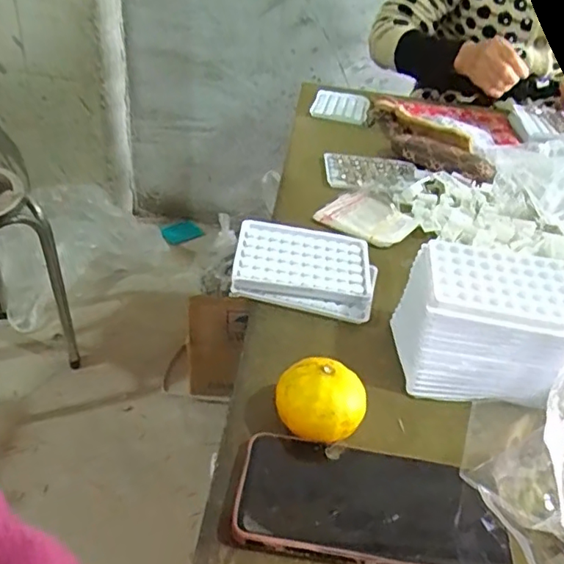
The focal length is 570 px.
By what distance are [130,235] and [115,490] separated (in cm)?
75.3

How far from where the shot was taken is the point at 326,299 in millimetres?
525

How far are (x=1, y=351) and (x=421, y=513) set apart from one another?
1304 millimetres

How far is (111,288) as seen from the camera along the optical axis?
1.662 metres

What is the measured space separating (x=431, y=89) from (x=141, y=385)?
95.8 centimetres

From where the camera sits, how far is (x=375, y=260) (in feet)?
1.932

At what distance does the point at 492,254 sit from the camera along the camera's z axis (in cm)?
47.2

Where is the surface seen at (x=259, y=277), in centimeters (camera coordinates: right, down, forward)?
(-2.1, -0.4, 53.0)

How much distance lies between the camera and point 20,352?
142.2cm

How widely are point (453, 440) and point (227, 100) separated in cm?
146.3

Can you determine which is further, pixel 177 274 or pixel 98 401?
pixel 177 274

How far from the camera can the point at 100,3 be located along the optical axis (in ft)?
4.738

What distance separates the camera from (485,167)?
0.731 m

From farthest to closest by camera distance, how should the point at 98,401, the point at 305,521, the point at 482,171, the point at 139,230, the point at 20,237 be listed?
the point at 139,230
the point at 20,237
the point at 98,401
the point at 482,171
the point at 305,521

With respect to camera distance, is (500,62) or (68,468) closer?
(500,62)

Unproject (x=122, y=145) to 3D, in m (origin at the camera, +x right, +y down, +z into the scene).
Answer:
(-0.472, -0.404, 1.690)

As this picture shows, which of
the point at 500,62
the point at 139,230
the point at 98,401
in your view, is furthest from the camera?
the point at 139,230

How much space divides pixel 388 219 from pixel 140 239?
114.9 cm

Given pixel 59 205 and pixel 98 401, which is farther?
pixel 59 205

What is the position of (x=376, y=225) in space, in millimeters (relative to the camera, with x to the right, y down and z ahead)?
(110, -65, 665)

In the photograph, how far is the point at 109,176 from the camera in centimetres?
169.3

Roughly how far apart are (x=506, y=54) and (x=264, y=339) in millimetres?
763

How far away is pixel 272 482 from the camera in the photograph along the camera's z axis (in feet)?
1.181
